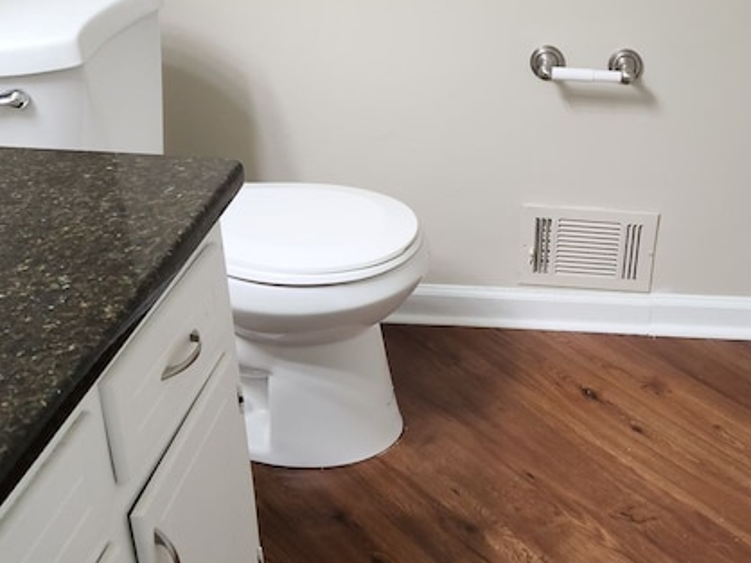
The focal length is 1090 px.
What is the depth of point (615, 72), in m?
2.260
